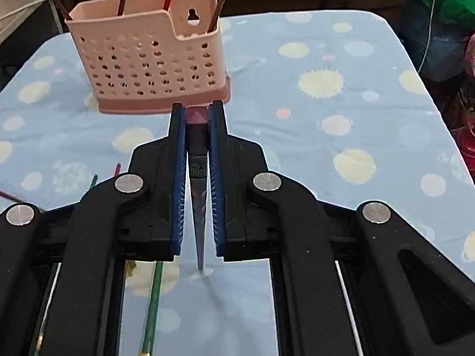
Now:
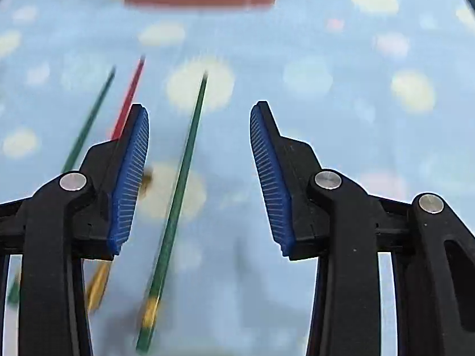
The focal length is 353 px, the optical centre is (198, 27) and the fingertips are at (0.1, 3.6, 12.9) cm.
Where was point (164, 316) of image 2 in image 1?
out of view
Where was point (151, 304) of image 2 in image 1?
out of view
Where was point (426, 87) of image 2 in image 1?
[368, 160]
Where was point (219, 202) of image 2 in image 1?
[191, 275]
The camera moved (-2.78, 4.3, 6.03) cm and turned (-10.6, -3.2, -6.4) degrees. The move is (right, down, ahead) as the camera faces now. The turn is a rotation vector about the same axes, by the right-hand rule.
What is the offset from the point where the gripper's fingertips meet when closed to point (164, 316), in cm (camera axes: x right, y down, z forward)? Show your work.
In image 1: out of view, so can't triangulate
Estimated depth ≈ 16.4 cm
Right of the camera ≈ -2.2 cm
Down from the camera ≈ 18.0 cm
From the fingertips = (right, down, depth) - fingertips = (-2.2, 18.0, 16.4) - (0.1, 3.6, 12.9) = (-2.3, 14.4, 3.5) cm
Would the fingertips close on that exact spot? no
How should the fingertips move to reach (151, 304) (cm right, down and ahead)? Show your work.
In image 1: out of view, so can't triangulate
Estimated depth ≈ 16.8 cm
Right of the camera ≈ -2.9 cm
Down from the camera ≈ 17.2 cm
From the fingertips = (right, down, depth) - fingertips = (-2.9, 17.2, 16.8) - (0.1, 3.6, 12.9) = (-3.0, 13.6, 3.9) cm
Would the fingertips close on that exact spot? no
